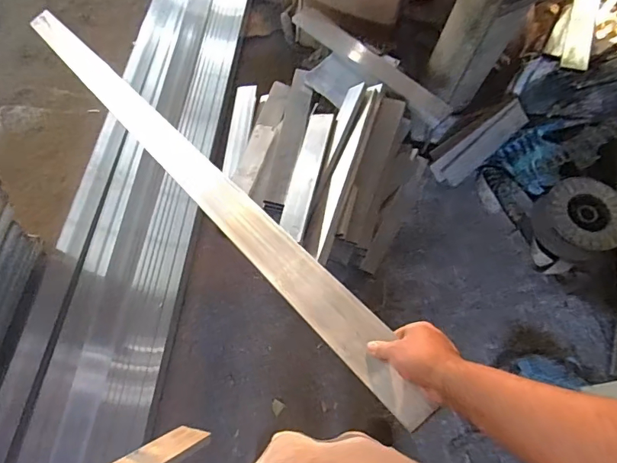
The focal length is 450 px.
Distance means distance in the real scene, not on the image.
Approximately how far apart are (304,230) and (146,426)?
29.34 inches

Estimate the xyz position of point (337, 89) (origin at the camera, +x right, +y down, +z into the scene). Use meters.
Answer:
(0.083, -0.467, 1.549)

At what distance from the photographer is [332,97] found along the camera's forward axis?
5.071 feet

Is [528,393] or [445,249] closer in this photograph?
[528,393]

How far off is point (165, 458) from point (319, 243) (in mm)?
723

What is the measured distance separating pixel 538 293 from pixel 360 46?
39.37 inches

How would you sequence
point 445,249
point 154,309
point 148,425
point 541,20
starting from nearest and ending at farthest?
point 148,425, point 154,309, point 445,249, point 541,20

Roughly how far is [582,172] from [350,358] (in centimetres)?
122.0

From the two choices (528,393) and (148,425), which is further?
(148,425)

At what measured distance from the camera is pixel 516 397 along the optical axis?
47.0 cm

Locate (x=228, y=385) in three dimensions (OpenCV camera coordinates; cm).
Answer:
(-25.7, 48.6, 136.5)

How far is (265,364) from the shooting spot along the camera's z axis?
4.633 feet

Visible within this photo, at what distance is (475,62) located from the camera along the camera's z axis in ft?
4.89

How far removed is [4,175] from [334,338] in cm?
146.5

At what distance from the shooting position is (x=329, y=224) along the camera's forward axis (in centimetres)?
135.1

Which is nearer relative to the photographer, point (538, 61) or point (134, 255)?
point (134, 255)

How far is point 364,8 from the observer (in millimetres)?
1646

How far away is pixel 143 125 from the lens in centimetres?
100.3

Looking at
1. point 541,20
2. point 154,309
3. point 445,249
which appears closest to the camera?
point 154,309

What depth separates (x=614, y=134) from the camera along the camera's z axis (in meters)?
1.63

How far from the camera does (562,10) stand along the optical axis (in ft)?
5.53

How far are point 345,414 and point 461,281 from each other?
0.57 meters

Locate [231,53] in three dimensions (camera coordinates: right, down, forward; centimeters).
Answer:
(-31.9, -70.5, 180.4)
